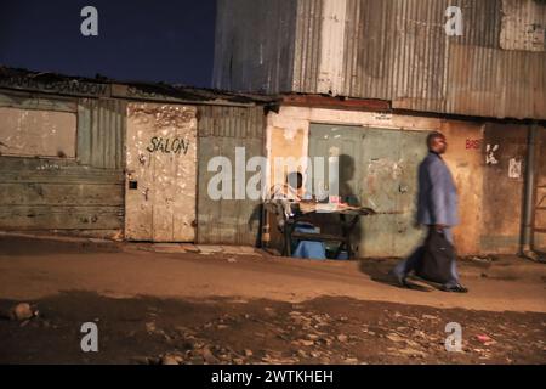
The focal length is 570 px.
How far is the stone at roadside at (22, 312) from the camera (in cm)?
462.9
